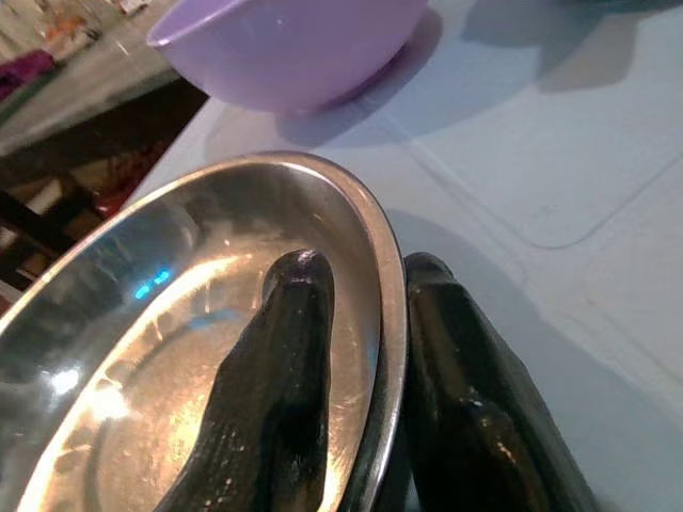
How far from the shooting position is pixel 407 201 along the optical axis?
0.14 meters

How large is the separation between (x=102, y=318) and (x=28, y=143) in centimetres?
74.0

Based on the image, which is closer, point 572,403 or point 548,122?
point 572,403

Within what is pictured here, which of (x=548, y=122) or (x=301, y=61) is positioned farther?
(x=301, y=61)

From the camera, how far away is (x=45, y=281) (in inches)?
6.70

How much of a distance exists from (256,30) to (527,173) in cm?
10.4

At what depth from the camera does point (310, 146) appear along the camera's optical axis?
19.4cm

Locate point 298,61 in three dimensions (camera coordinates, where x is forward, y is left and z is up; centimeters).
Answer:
(16.3, 1.7, 7.2)

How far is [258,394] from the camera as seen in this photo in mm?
61

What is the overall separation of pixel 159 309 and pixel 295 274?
0.11 m

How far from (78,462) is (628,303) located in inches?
6.73

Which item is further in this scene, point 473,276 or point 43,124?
point 43,124

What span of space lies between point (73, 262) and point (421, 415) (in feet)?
0.53

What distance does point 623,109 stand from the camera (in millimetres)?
123

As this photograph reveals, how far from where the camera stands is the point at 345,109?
0.20 meters

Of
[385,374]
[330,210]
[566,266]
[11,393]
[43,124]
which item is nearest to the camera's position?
[385,374]

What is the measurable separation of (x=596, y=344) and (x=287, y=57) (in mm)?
137

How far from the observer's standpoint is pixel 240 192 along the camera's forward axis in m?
0.16

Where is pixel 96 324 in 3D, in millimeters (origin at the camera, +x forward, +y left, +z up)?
(176, 101, -30)

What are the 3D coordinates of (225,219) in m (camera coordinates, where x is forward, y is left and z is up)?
(0.167, 0.045, 0.013)

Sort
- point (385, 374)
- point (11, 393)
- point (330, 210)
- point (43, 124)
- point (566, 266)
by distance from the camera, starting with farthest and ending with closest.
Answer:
point (43, 124), point (11, 393), point (330, 210), point (566, 266), point (385, 374)

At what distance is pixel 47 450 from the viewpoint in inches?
6.14

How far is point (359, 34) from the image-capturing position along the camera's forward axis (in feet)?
0.54
